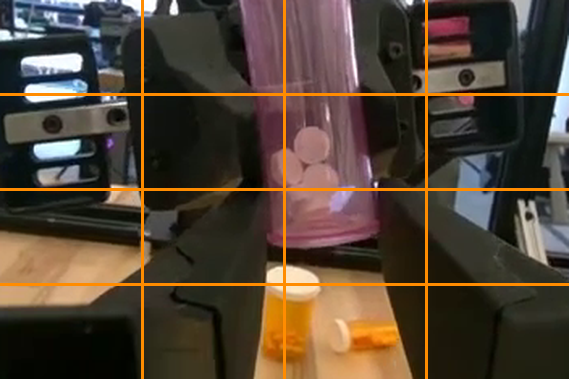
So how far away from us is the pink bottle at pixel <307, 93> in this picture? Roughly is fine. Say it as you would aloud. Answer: ten centimetres
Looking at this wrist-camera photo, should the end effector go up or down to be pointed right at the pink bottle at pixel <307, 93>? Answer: up
